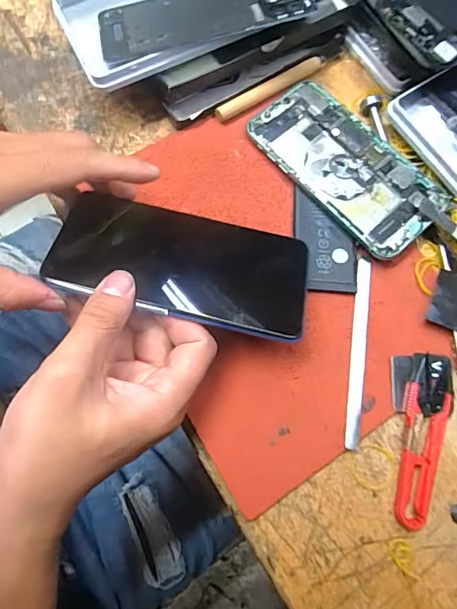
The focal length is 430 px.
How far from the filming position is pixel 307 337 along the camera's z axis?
0.30m

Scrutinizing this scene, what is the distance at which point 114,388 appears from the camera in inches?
9.17

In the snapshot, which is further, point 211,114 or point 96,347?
point 211,114

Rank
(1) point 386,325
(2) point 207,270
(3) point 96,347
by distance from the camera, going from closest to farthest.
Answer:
(3) point 96,347, (2) point 207,270, (1) point 386,325

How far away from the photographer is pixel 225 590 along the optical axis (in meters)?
0.81

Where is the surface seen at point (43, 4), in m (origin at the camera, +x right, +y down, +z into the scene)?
(-0.162, -0.265, 0.342)

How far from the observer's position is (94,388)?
218mm

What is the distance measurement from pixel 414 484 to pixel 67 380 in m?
0.22

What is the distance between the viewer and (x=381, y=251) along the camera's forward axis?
30.5 centimetres

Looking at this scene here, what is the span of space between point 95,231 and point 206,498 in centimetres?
31.7

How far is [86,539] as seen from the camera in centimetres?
40.8

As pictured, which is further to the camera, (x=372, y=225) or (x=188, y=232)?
(x=372, y=225)

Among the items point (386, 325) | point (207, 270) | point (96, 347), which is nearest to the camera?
point (96, 347)

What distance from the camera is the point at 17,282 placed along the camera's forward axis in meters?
0.24

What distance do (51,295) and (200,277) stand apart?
0.09 m

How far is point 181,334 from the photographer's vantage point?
0.839 feet

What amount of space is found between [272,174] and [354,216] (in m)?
0.07

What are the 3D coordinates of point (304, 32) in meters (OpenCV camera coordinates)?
(0.060, -0.215, 0.318)

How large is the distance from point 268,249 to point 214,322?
0.208 ft

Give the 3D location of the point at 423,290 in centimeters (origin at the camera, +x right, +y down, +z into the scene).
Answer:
(13.8, -1.3, 31.6)

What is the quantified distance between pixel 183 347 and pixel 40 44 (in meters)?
0.29

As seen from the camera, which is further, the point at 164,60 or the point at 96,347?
the point at 164,60

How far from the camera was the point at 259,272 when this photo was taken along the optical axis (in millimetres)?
280
